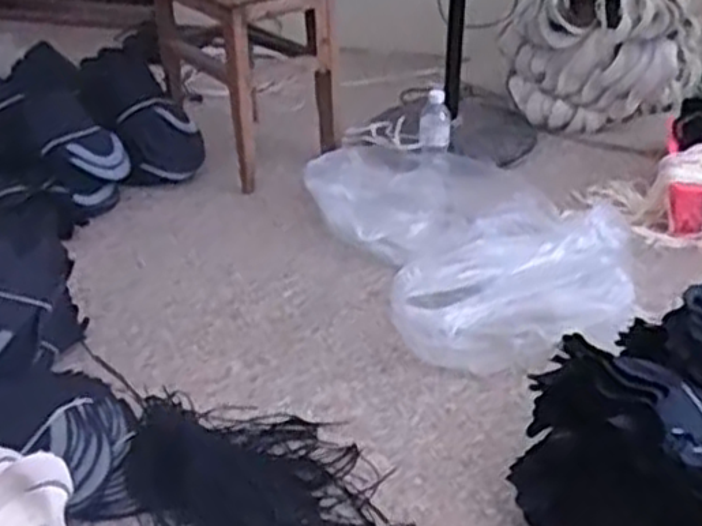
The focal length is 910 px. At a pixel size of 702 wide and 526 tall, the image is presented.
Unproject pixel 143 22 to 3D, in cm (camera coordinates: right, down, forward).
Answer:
(-58.1, -67.5, 253.8)

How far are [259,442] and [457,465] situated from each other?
28.2cm

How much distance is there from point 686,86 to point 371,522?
4.503ft

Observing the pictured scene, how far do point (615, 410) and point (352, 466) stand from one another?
372mm

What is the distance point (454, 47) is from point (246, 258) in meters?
0.751

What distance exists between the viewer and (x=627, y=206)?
72.72 inches

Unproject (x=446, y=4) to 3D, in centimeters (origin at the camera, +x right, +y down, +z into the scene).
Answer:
(21.1, -57.3, 203.3)

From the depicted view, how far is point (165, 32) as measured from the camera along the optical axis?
200.6cm

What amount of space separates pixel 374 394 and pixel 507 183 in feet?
2.167

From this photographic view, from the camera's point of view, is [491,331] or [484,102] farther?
[484,102]

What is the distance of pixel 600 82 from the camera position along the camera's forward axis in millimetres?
2081

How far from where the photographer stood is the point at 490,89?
7.805 ft

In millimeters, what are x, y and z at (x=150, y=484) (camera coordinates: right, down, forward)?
(-270, 298, 1218)

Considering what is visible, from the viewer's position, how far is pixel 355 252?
1.686m

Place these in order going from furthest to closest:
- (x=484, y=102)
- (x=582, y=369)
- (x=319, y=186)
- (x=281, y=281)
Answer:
1. (x=484, y=102)
2. (x=319, y=186)
3. (x=281, y=281)
4. (x=582, y=369)

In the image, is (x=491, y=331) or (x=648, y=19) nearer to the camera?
(x=491, y=331)

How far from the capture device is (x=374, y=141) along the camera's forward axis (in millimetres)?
2093

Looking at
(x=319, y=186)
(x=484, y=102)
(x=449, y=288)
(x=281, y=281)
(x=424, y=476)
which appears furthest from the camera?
(x=484, y=102)

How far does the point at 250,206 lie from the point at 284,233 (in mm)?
141

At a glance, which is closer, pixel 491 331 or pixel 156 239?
pixel 491 331

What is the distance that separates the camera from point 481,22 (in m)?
2.272

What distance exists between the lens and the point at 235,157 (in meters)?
1.925

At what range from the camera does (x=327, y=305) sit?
160.4 centimetres
